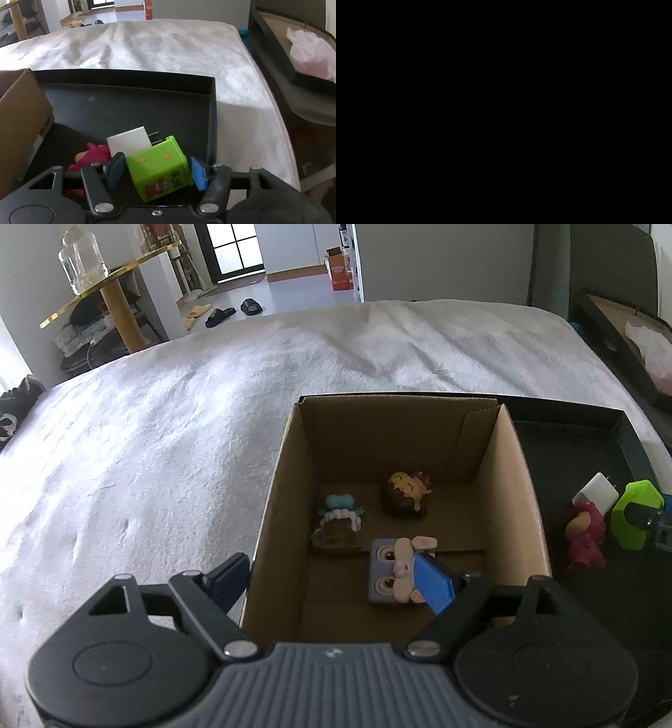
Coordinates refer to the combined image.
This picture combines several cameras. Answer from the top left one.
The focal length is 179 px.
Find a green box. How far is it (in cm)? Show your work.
Position in the image: (157, 180)
Opposite edges: (131, 179), (187, 158)
Apparent span = √((187 − 131)² + (179 − 158)²) = 60 px
Real span ≈ 4.4 cm
Depth = focal length × real span ÷ apparent span = 179 × 4.4 ÷ 60 = 13.1 cm
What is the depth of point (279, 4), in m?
0.454
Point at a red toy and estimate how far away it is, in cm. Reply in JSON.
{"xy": [95, 154], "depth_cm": 17.4}
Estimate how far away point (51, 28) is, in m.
1.527
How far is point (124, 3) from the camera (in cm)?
238.1
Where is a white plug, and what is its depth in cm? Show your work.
Position in the image: (128, 141)
Opposite edges: (109, 149), (148, 137)
Apparent span = √((148 − 109)² + (149 − 137)²) = 41 px
Real span ≈ 4.5 cm
Depth = focal length × real span ÷ apparent span = 179 × 4.5 ÷ 41 = 19.6 cm
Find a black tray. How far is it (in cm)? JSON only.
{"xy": [128, 104], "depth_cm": 26.4}
